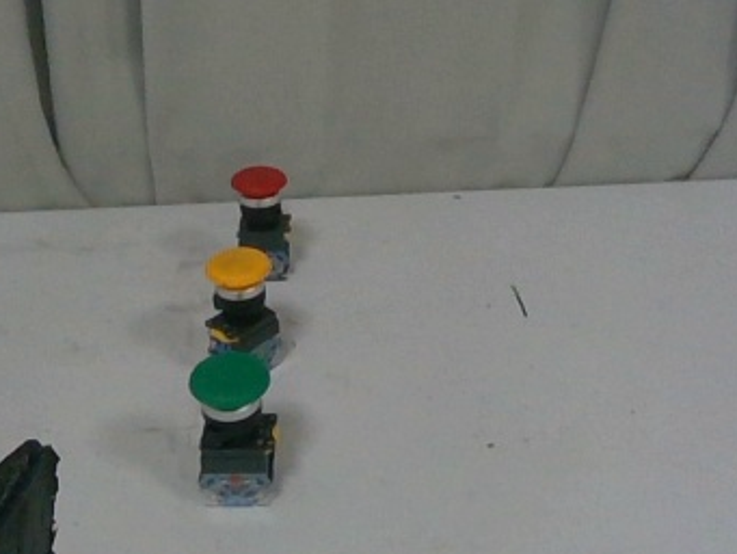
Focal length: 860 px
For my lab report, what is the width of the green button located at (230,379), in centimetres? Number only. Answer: 4
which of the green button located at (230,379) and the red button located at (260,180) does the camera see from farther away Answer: red button
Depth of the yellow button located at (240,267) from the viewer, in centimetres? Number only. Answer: 49
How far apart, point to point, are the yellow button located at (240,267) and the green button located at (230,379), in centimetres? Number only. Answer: 10
